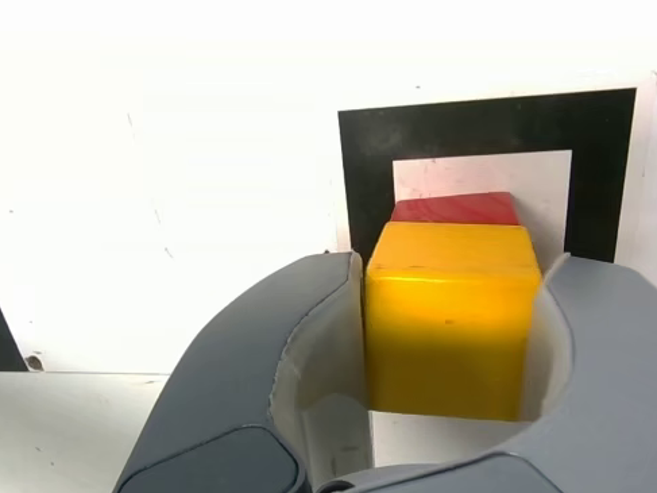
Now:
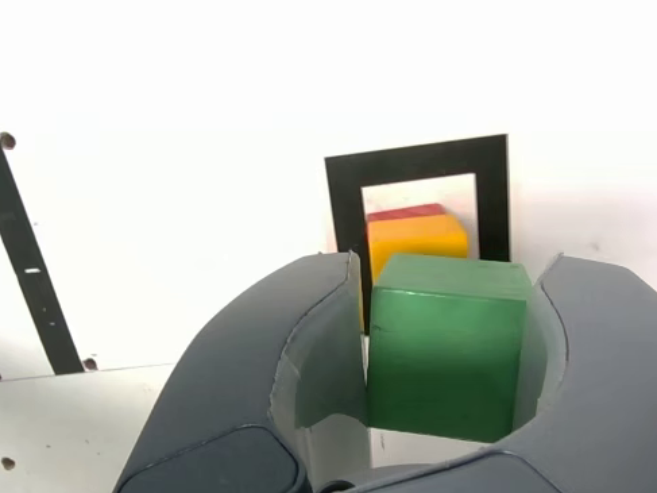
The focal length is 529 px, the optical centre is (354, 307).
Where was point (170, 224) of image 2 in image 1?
[121, 195]
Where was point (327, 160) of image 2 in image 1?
[341, 115]
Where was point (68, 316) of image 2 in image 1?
[0, 302]
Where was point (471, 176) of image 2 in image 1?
[566, 154]
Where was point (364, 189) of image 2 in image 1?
[397, 164]
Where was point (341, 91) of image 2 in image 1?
[370, 4]
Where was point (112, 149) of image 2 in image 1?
[37, 81]
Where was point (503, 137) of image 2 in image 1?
[630, 92]
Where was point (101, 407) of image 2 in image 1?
[51, 413]
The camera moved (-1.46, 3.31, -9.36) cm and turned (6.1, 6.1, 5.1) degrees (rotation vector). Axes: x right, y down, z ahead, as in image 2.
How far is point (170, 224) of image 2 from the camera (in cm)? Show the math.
Match in image 1: (121, 195)
Lens distortion: small
Without the rotation = (121, 195) rotated by (-6.1, -6.1, -5.1) degrees = (47, 273)
Disparity in x = 47 - 170 = -123 px
Pixels from centre = 47 - 354 = -307 px
Depth = (focal length · move right - pixels from centre · move ahead) / disparity = (529 · (-1.46) - (-307) · (-9.36)) / (-123) = (-772.34 - 2873.52) / (-123) = -3645.86 / (-123) = 29.6 cm
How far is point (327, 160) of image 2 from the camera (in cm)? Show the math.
Match in image 1: (341, 115)
Lens distortion: small
Without the rotation = (341, 115) rotated by (-6.1, -6.1, -5.1) degrees = (271, 179)
Disparity in x = 271 - 327 = -56 px
Pixels from centre = 271 - 354 = -83 px
Depth = (focal length · move right - pixels from centre · move ahead) / disparity = (529 · (-1.46) - (-83) · (-9.36)) / (-56) = (-772.34 - 776.88) / (-56) = -1549.22 / (-56) = 27.7 cm
